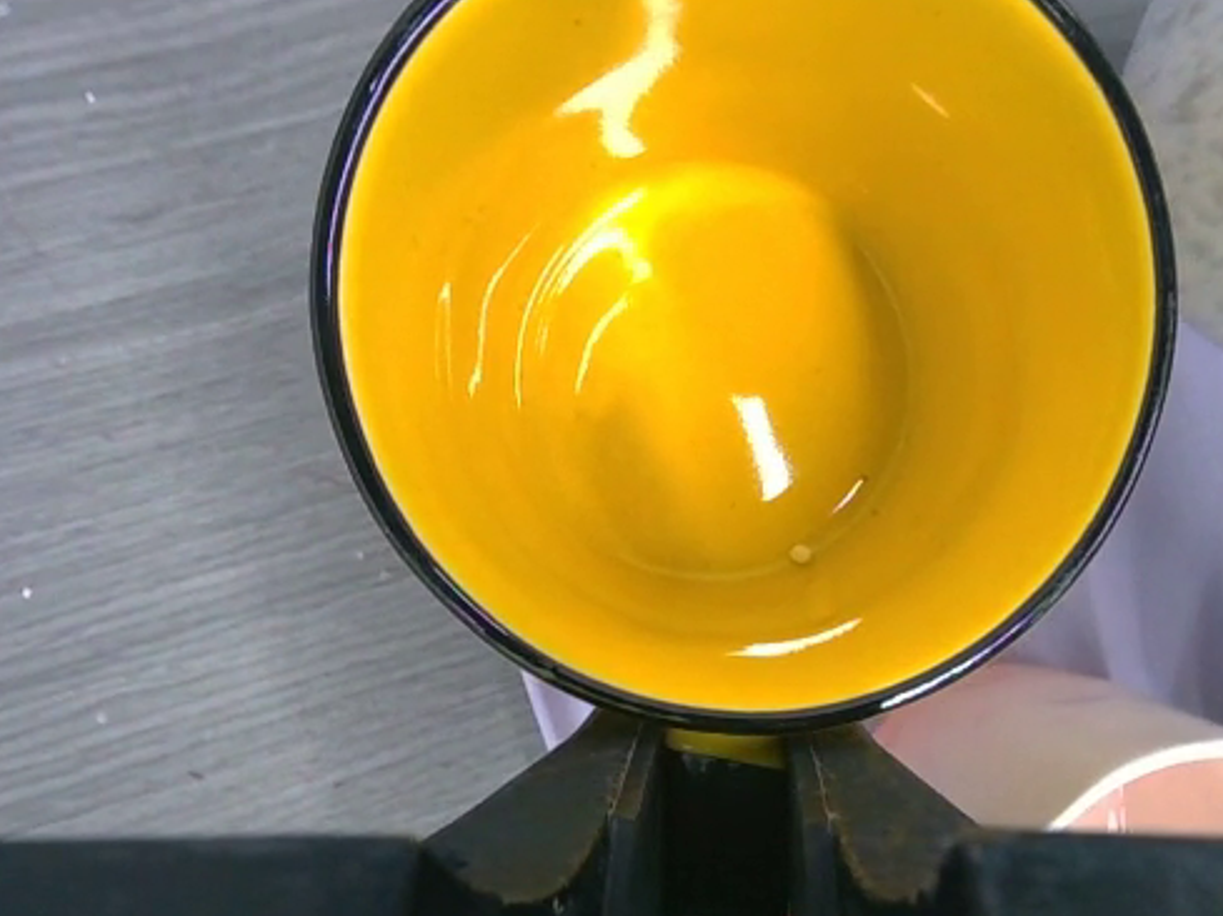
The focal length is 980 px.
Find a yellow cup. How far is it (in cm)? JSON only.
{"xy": [741, 289], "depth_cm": 13.3}
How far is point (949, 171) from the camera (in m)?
0.117
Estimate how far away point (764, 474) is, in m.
0.136
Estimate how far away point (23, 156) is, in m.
0.196
